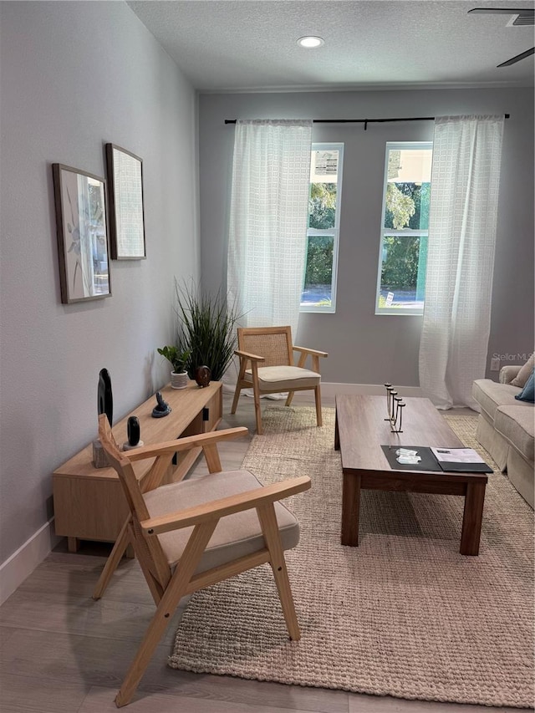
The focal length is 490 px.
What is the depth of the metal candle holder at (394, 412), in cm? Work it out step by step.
Endpoints: (394, 387), (394, 433)
Actual span ≈ 26.6 cm
Apparent span = 433 - 387 = 46 px
Distance from the camera = focal length * actual span / apparent span = 490 * 26.6 / 46 = 283.3 cm
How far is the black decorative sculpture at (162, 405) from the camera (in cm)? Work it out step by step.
Endpoints: (158, 391), (158, 418)
Actual span ≈ 15.9 cm
Apparent span = 418 - 391 = 27 px
Distance from the camera = focal length * actual span / apparent span = 490 * 15.9 / 27 = 288.6 cm
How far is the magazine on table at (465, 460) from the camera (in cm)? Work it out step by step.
Endpoints: (431, 449), (492, 472)
Actual span ≈ 30.5 cm
Apparent span = sqrt((492 - 431)^2 + (472 - 449)^2) = 65 px
Distance from the camera = focal length * actual span / apparent span = 490 * 30.5 / 65 = 229.9 cm
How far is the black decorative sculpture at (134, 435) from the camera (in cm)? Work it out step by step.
Endpoints: (129, 416), (135, 448)
Actual span ≈ 14.8 cm
Apparent span = sqrt((135 - 129)^2 + (448 - 416)^2) = 33 px
Distance from the camera = focal length * actual span / apparent span = 490 * 14.8 / 33 = 219.8 cm
